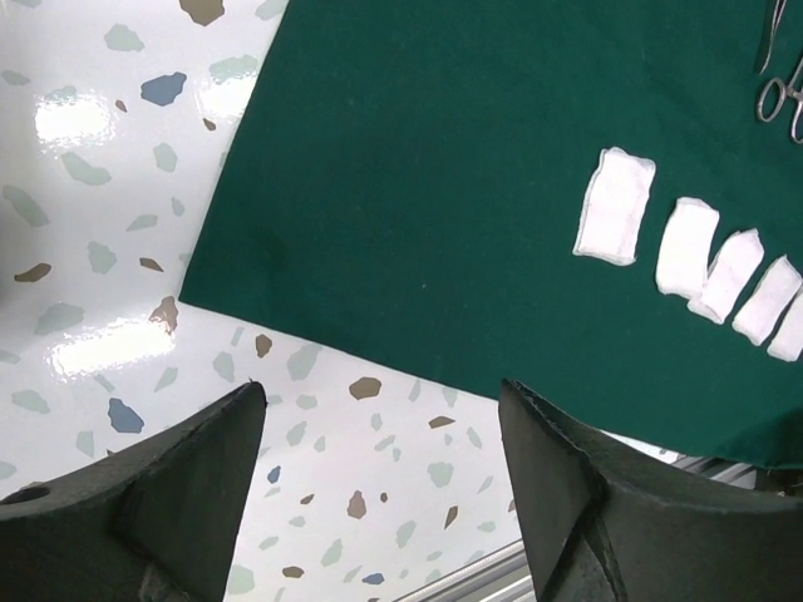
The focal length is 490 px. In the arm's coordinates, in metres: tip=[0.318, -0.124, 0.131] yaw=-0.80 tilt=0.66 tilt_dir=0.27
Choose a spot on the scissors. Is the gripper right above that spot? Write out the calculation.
Scissors: pixel (784, 88)
Spot straight below the gripper: (310, 293)
Offset right in the picture ≈ 0.339 m
Offset up in the picture ≈ 0.122 m
Picture right, in the arm's axes = (cos(yaw), sin(yaw)) = (cos(-0.80), sin(-0.80)) = (0.697, -0.717)
Picture up, in the arm's axes = (-sin(yaw), cos(yaw)) = (0.717, 0.697)
Move = offset right × picture right + offset up × picture up = 0.339 × (0.697, -0.717) + 0.122 × (0.717, 0.697) = (0.324, -0.158) m
Goal = tip + move = (0.318, -0.124) + (0.324, -0.158) = (0.642, -0.282) m
Length of the move = √(0.324² + (-0.158)²) = 0.360 m
Lined up (within 0.02 m)? 0.360 ≥ 0.02, so no
